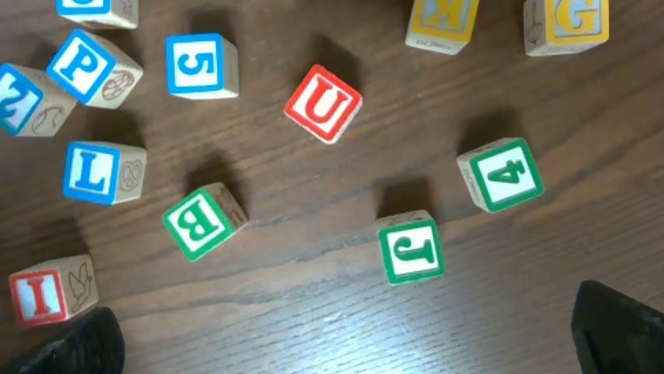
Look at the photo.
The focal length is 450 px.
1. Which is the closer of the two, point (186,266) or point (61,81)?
point (61,81)
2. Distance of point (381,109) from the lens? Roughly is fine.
10 inches
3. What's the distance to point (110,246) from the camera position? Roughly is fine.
11 inches
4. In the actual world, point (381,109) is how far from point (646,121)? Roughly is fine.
6 inches
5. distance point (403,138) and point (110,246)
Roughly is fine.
7 inches
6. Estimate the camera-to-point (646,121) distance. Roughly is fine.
10 inches
